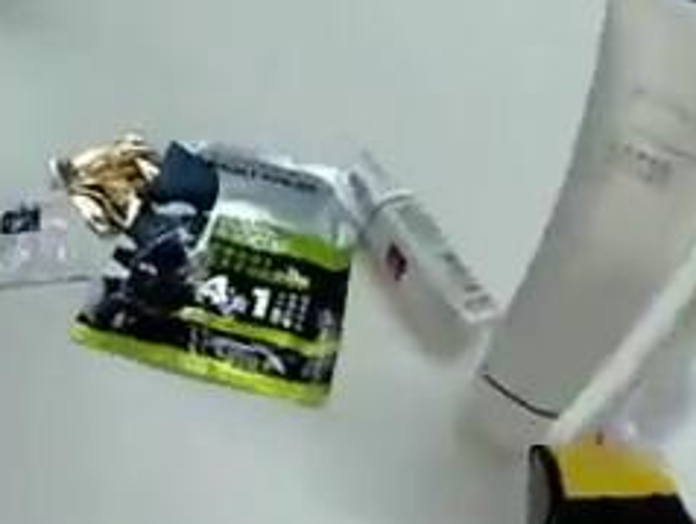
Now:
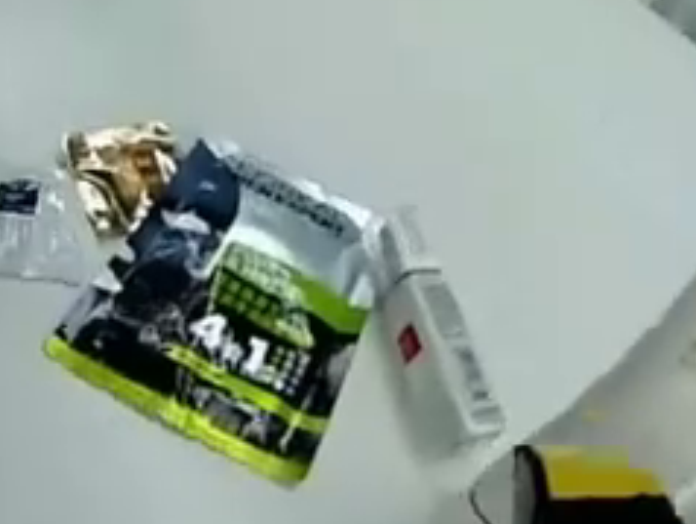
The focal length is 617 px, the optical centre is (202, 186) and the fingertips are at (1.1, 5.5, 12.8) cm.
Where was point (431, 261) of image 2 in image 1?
[401, 190]
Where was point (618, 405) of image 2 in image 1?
[571, 230]
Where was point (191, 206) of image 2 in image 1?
[177, 196]
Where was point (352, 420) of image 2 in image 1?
[359, 338]
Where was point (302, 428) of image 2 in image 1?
[316, 355]
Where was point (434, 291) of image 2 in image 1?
[408, 212]
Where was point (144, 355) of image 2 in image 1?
[161, 323]
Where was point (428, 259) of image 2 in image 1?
[397, 189]
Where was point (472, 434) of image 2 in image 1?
[471, 324]
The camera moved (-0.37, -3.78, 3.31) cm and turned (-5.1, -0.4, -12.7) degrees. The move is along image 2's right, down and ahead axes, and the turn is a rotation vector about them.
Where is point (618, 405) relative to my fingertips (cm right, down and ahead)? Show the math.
Match in image 1: (571, 230)
Lens distortion: too large to triangulate
Estimated depth: about 13.4 cm
Right of the camera: about 11.5 cm
Down from the camera: about 6.1 cm
From the fingertips = (right, down, depth) - fingertips = (11.5, 6.1, 13.4) - (1.1, 5.5, 12.8) = (10.4, 0.6, 0.6) cm
Between the fingers? no
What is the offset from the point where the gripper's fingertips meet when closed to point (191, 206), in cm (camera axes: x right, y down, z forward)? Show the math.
Match in image 1: (177, 196)
Lens distortion: small
With the camera's turn undone = (177, 196) rotated by (5.1, 0.4, 12.7) degrees = (186, 136)
Parallax in y = 136 - 206 = -70 px
Pixels from centre = 136 - 186 = -50 px
Depth = (focal length * move down - pixels from centre * move ahead) / parallax = (617 * (-3.78) - (-50) * 3.31) / (-70) = (-2332.26 - (-165.5)) / (-70) = -2166.76 / (-70) = 31.0 cm
Right of the camera = (x - centre x) * depth / focal length = (191 - 202) * 31.0 / 617 = -0.6 cm
Down from the camera = (y - centre y) * depth / focal length = (206 - 186) * 31.0 / 617 = 1.0 cm
From the fingertips = (right, down, depth) - fingertips = (-0.6, 1.0, 31.0) - (1.1, 5.5, 12.8) = (-1.7, -4.5, 18.2) cm
Between the fingers? no
